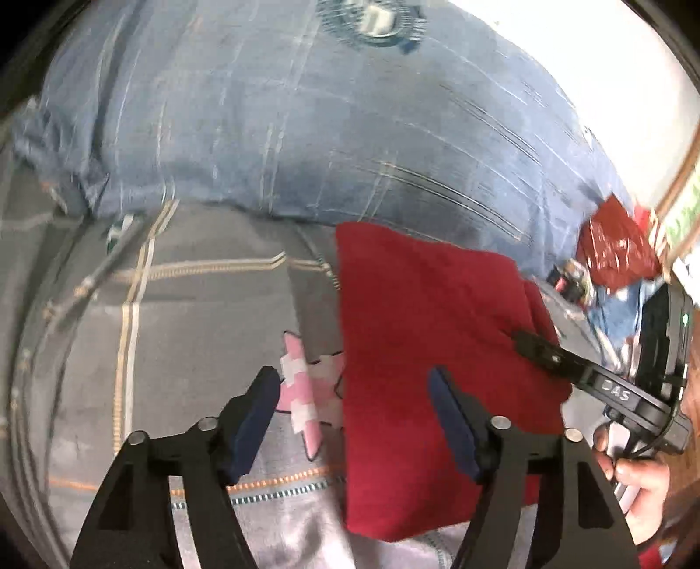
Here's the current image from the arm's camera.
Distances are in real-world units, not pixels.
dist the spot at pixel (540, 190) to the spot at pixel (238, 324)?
The distance is about 0.565 m.
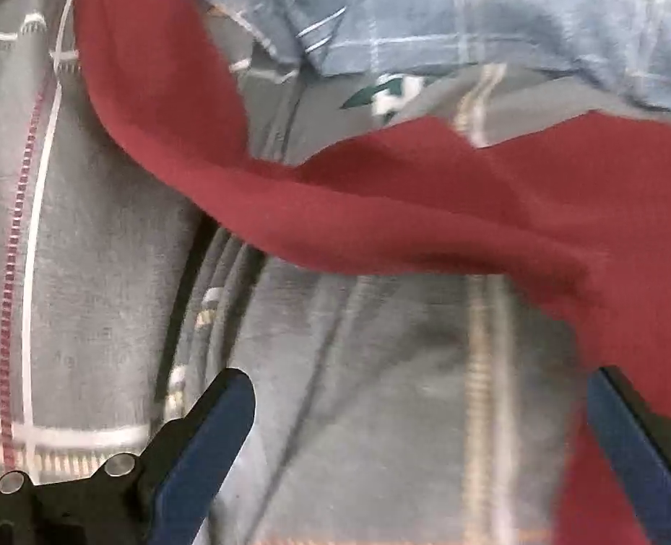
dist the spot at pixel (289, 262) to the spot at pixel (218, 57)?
The distance is about 0.160 m.
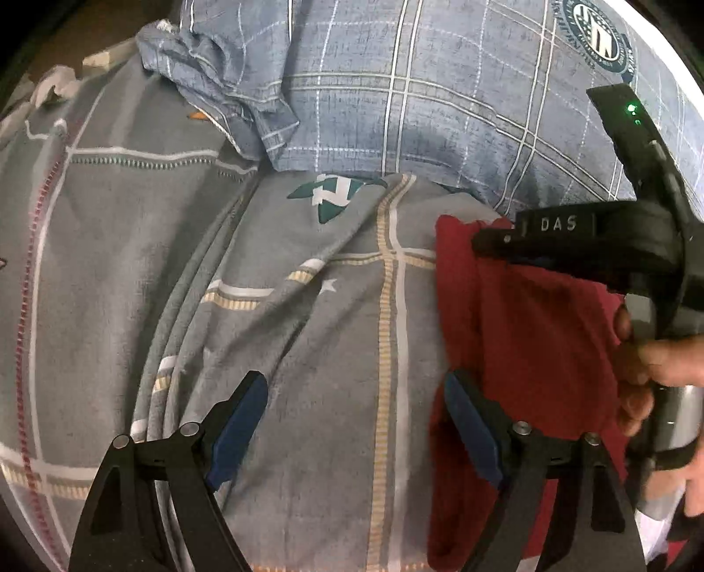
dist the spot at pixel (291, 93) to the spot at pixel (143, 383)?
The distance is about 0.276 m.
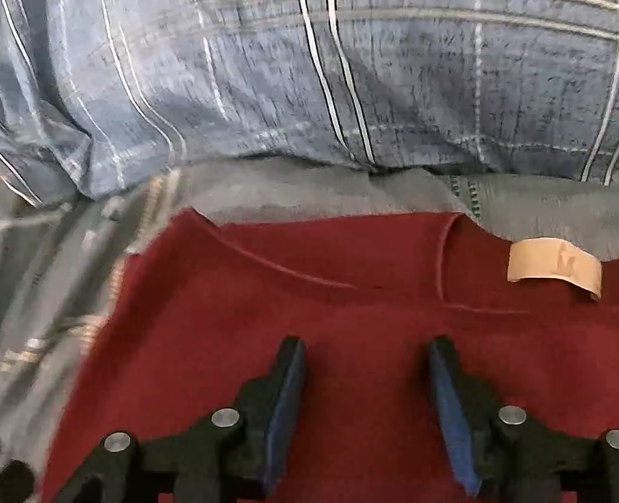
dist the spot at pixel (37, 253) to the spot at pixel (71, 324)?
The distance is about 0.128 m.
